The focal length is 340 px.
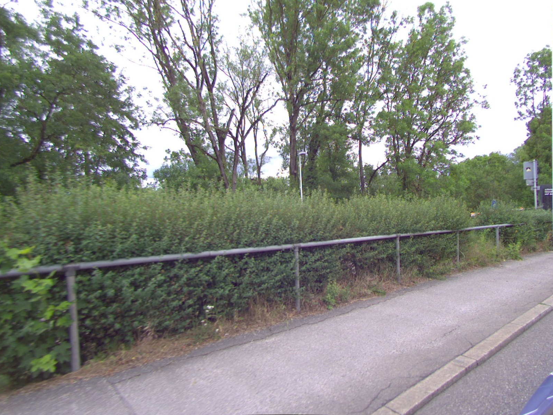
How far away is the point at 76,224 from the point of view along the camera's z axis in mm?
3141

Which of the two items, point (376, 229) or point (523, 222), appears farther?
point (523, 222)

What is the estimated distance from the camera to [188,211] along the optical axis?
430cm

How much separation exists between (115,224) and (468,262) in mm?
7869

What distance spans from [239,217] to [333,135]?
1912cm

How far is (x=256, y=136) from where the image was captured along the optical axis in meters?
34.8

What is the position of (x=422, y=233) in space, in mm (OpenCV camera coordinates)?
(3004, 522, 6996)

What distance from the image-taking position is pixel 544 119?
30.3 m

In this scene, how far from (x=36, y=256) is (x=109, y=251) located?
1.78 feet

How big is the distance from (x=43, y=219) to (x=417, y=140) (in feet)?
97.0

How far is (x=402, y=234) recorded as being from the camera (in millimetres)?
6182

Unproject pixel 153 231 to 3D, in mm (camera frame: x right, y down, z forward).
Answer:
(-1293, 238, 3656)

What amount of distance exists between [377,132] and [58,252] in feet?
72.9

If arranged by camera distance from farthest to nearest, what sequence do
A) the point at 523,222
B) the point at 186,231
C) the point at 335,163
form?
the point at 335,163 → the point at 523,222 → the point at 186,231

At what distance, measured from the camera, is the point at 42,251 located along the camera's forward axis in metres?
2.93

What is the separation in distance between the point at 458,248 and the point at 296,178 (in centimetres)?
1942

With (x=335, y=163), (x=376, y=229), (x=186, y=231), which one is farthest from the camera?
(x=335, y=163)

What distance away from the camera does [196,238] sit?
369 centimetres

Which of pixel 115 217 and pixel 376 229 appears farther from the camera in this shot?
pixel 376 229

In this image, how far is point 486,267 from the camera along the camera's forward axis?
782cm

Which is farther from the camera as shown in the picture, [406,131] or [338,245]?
[406,131]

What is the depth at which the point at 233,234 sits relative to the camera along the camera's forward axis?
410 cm

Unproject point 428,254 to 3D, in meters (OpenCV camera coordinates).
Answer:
(3.12, 0.92, 6.96)
